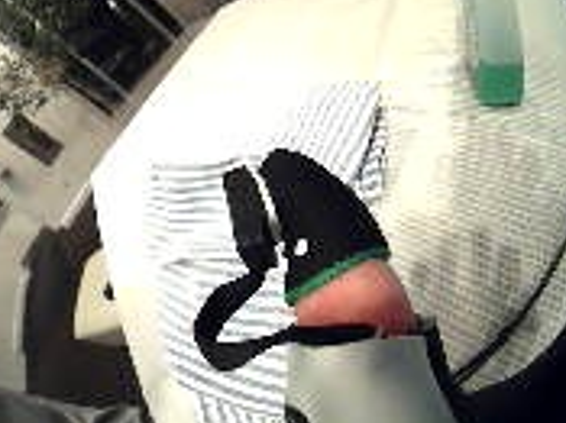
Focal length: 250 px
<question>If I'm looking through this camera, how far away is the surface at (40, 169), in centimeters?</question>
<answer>Roughly 188.5 cm from the viewpoint.</answer>
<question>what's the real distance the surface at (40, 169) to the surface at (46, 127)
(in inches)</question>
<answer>approx 20.3 in</answer>
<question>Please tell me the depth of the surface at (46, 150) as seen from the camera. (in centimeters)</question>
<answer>185.7 cm from the camera.</answer>
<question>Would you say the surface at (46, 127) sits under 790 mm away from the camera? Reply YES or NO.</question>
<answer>NO</answer>
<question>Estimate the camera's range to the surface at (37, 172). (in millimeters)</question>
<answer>Estimated at 1866 mm.</answer>
